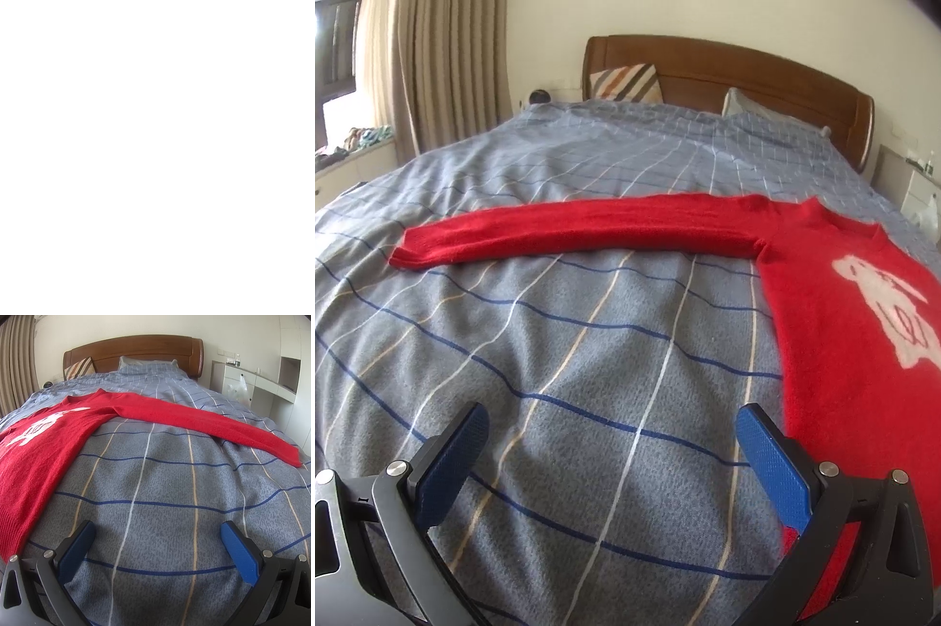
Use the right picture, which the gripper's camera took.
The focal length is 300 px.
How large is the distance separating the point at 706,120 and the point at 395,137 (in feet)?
5.49

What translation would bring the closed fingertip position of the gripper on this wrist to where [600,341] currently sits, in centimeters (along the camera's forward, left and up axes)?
(2.3, 0.6, 2.3)

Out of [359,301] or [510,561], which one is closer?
[510,561]

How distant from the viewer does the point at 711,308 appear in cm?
18.3

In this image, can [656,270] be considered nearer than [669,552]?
No

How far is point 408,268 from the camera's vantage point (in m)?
0.20

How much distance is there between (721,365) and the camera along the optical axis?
14.7 cm

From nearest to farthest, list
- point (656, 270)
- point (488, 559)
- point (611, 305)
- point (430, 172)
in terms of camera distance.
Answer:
point (488, 559), point (611, 305), point (656, 270), point (430, 172)

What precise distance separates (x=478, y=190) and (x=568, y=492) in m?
0.35

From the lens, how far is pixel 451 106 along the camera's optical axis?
1.31m

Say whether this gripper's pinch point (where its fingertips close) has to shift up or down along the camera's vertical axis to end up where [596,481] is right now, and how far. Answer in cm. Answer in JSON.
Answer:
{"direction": "down", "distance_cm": 2.7}

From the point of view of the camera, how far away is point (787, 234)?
0.28m

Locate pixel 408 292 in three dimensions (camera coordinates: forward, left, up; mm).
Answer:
(171, 156, 16)

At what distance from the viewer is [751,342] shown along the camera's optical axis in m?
0.16

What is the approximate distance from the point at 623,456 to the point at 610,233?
0.519ft

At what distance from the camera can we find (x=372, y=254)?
20.1 cm

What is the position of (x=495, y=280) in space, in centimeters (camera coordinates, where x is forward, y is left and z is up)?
(19.2, 9.2, 2.3)

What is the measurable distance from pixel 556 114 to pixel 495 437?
111.7 cm

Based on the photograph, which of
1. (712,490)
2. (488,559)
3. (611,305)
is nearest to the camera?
(488,559)

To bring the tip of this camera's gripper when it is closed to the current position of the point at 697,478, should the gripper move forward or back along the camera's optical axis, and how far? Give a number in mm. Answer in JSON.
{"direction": "back", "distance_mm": 26}

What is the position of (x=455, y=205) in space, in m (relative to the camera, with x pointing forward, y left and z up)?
(0.294, 0.201, 0.129)

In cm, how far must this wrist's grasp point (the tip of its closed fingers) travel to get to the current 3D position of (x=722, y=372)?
5.9

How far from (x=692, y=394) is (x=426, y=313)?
0.527 feet

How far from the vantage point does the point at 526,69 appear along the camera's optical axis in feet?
5.07

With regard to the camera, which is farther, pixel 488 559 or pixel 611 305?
pixel 611 305

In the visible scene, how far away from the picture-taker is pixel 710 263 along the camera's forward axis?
8.82 inches

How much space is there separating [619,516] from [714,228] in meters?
0.22
